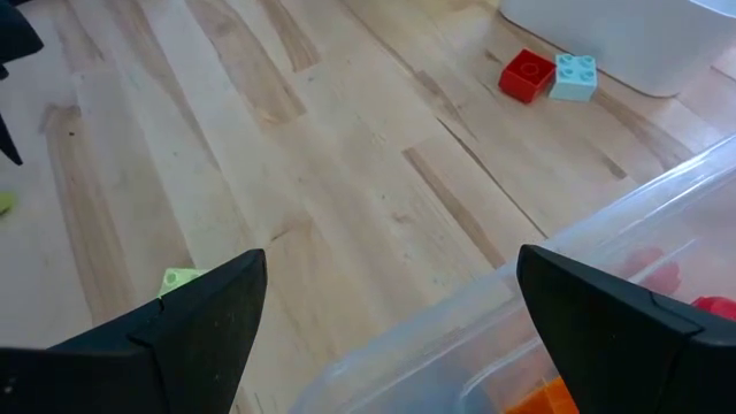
Is the gripper on the left-hand side of the light-blue brick at pixel (x=574, y=76)? yes
Which vertical image direction should the gripper follow to keep its distance from the light-blue brick at pixel (x=574, y=76)? down
Toward the red brick at pixel (x=528, y=75), how far does the light-blue brick at pixel (x=574, y=76) need to go in each camera direction: left/right, up/down, forward/back? left: 1.5 inches / up: 0.0 inches / forward: 0.1 inches
